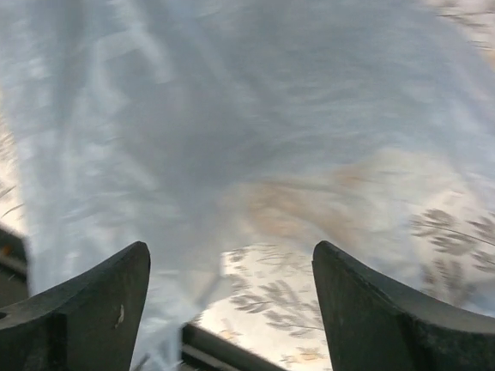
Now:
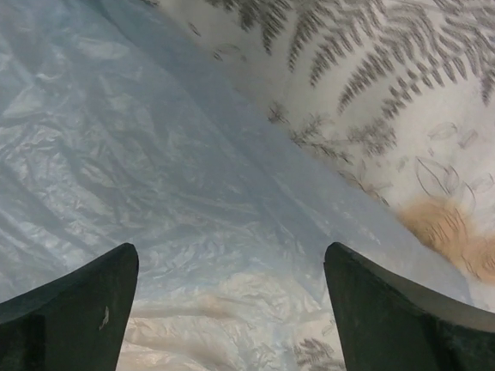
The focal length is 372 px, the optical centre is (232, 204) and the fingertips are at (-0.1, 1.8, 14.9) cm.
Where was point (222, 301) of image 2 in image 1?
[356, 176]
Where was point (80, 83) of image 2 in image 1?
out of view
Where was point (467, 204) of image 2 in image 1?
out of view
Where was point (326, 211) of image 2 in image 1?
[460, 95]
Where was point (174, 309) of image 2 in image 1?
[311, 183]
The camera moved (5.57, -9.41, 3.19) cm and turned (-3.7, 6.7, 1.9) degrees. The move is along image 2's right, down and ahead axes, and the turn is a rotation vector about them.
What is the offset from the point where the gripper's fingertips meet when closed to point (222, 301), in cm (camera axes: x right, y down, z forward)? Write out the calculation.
Match in image 1: (356, 176)
Lens distortion: small
Corrected for the turn = (356, 176) rotated by (3.7, -6.7, -1.9) degrees = (309, 150)
Disparity in y = 150 - 301 = -151 px
Pixels from centre = 150 - 204 = -54 px
Depth = (focal length * move down - pixels from centre * move ahead) / disparity = (372 * (-9.41) - (-54) * 3.19) / (-151) = (-3500.52 - (-172.26)) / (-151) = -3328.26 / (-151) = 22.0 cm
Right of the camera = (x - centre x) * depth / focal length = (222 - 232) * 22.0 / 372 = -0.6 cm
Down from the camera = (y - centre y) * depth / focal length = (301 - 204) * 22.0 / 372 = 5.7 cm
Offset = (right, down, depth) - fingertips = (-0.6, 5.7, 22.0) - (-0.1, 1.8, 14.9) = (-0.5, 3.9, 7.1) cm
Would the fingertips close on that exact spot? no
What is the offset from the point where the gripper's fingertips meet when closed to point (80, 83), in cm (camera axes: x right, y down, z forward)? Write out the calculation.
Match in image 1: out of view, so can't triangulate
Depth by eye ~ 18.0 cm
Right of the camera = (x - centre x) * depth / focal length = (80 - 232) * 18.0 / 372 = -7.4 cm
Down from the camera = (y - centre y) * depth / focal length = (83 - 204) * 18.0 / 372 = -5.9 cm
Offset = (right, down, depth) - fingertips = (-7.4, -5.9, 18.0) - (-0.1, 1.8, 14.9) = (-7.3, -7.7, 3.1) cm
Would the fingertips close on that exact spot? no
